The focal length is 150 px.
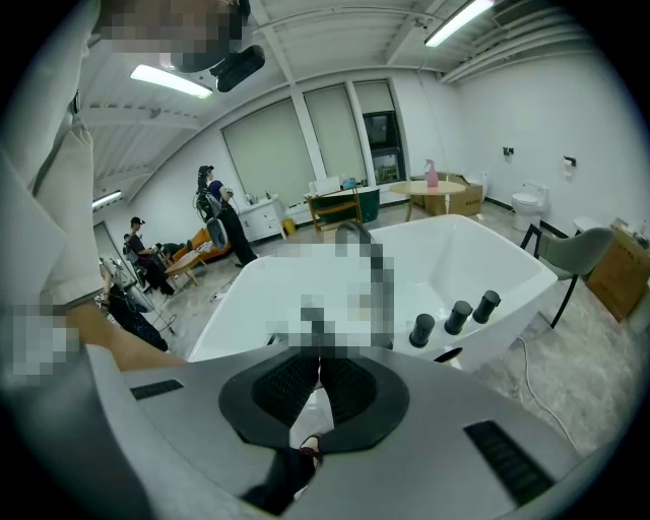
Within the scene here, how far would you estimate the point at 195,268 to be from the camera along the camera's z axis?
2.894 meters

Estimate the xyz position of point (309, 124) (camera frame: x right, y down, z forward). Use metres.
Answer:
(-0.245, -2.424, 2.191)

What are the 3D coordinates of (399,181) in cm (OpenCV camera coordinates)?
(165.1, -172.0, 289.9)

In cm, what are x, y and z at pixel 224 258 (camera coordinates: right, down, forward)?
(-203.1, -5.1, 287.0)

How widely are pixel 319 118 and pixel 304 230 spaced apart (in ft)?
7.117

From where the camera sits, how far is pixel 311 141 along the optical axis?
2.352 m

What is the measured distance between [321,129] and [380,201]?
1821 millimetres

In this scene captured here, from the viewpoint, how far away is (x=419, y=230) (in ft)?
2.807

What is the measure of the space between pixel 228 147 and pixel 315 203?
7.641 feet

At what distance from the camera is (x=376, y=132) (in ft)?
7.841

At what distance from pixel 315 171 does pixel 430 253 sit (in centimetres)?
252.2

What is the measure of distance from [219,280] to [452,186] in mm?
2981

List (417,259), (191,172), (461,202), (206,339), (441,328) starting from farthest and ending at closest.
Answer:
(191,172), (461,202), (417,259), (206,339), (441,328)

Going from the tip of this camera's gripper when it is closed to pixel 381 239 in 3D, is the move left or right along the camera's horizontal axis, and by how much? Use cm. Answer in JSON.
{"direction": "right", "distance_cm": 36.3}

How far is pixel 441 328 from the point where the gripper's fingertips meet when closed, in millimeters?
406

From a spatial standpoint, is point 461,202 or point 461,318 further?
point 461,202

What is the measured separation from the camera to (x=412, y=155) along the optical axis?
94.21 inches

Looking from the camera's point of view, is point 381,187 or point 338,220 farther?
point 381,187

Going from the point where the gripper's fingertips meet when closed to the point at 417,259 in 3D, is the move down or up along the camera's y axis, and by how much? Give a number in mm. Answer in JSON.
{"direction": "up", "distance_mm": 62}

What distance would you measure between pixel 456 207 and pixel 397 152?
1710mm

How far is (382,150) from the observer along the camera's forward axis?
2.584 meters

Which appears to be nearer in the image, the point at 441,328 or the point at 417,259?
the point at 441,328

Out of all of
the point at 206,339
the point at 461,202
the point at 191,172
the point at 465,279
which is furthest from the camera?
the point at 191,172

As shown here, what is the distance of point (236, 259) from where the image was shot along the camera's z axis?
2647mm

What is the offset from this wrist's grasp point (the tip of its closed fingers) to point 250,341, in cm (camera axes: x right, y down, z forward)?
(-37.1, 36.7, 59.5)

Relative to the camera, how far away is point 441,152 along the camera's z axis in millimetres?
2260

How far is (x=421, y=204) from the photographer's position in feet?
7.957
